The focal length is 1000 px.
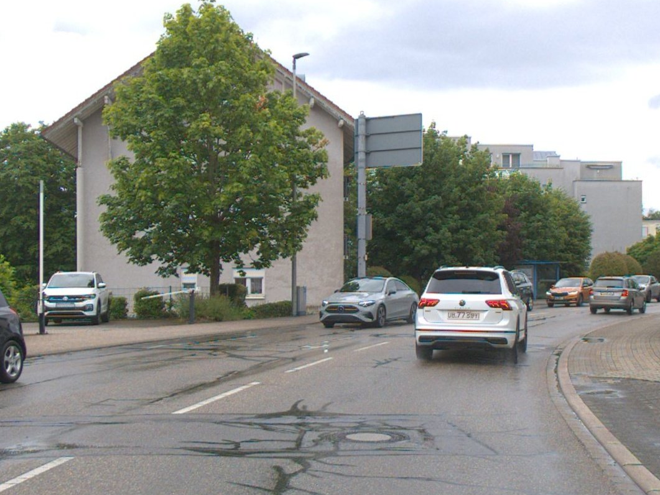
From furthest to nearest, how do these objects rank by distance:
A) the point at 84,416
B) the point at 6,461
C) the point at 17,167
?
the point at 17,167 > the point at 84,416 > the point at 6,461

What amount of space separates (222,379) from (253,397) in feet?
6.78

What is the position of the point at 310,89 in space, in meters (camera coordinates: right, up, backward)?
(-0.87, 6.68, -44.88)

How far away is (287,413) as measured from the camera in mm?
11004

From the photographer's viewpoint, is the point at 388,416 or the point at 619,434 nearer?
the point at 619,434

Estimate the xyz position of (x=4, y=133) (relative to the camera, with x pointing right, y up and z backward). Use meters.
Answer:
(-25.88, 8.62, -79.69)

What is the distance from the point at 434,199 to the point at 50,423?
134 ft

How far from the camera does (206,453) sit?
8406mm

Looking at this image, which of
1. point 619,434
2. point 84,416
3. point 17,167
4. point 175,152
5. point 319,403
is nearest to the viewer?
point 619,434

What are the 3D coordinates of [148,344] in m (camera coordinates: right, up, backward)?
(-4.09, -2.07, -22.58)

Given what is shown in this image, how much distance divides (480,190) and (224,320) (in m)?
23.7

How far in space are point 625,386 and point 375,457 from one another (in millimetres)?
6681

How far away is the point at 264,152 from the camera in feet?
104

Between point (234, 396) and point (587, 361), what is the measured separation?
26.5 feet

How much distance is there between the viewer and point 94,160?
4563cm

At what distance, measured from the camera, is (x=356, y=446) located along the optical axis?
9004mm

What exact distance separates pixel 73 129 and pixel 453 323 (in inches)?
1271

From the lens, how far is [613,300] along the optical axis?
39405 mm

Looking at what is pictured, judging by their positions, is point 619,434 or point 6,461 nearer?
point 6,461

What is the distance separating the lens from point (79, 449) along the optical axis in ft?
27.5

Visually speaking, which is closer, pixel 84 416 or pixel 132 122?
pixel 84 416

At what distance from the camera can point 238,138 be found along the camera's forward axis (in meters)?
31.5

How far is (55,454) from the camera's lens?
320 inches
